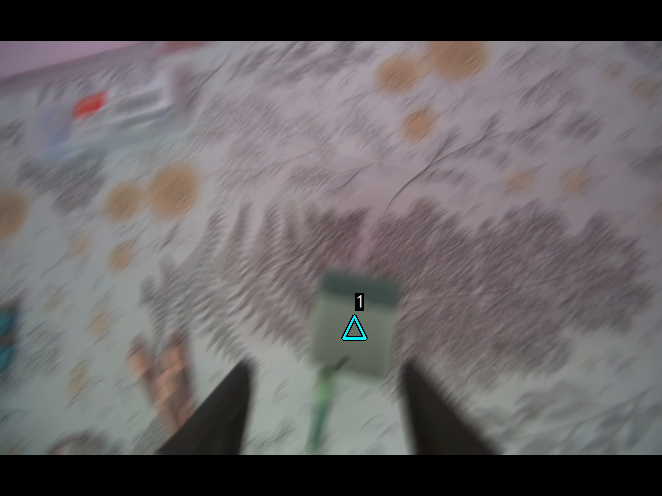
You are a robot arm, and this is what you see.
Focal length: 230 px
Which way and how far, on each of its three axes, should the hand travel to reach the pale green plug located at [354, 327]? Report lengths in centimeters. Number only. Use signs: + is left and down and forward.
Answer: -1, +0, +2
